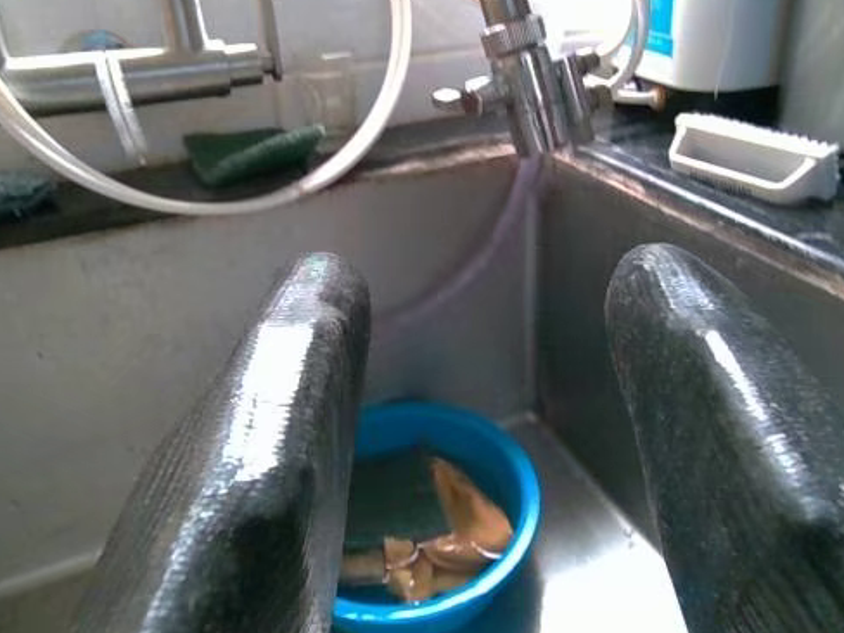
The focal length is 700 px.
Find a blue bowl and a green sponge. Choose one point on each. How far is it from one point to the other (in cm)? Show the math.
Blue bowl: at (462, 436), depth: about 43.4 cm
Green sponge: at (223, 156), depth: about 38.7 cm
Difference across the image: about 21.4 cm
Depth difference = 43.4 - 38.7 = 4.7 cm
Straight-line distance = sqrt(difference across the image^2 + depth difference^2) = sqrt(21.4^2 + 4.7^2) = 21.9 cm
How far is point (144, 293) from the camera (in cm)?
37.5
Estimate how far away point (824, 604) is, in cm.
5.4
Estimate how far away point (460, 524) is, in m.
0.396
